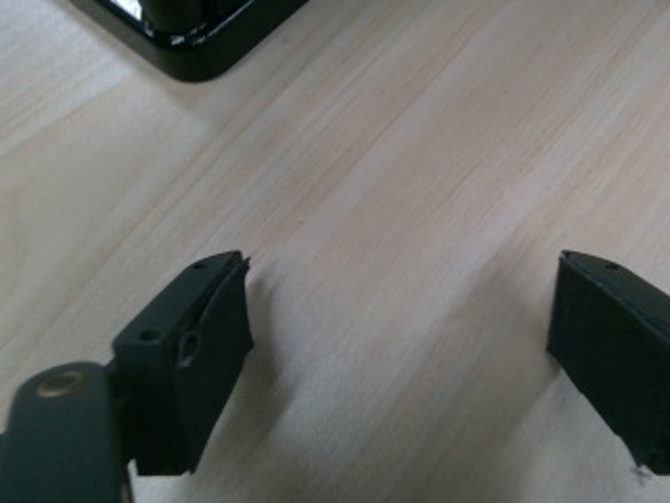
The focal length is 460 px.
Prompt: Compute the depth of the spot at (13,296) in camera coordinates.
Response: approximately 11.1 cm

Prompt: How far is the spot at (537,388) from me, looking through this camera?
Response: approximately 10.0 cm

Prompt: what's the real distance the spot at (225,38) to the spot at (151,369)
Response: approximately 9.6 cm

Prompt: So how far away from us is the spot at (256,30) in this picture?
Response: approximately 13.1 cm

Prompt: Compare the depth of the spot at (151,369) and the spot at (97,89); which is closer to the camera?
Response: the spot at (151,369)

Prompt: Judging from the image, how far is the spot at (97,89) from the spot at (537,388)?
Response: approximately 14.0 cm

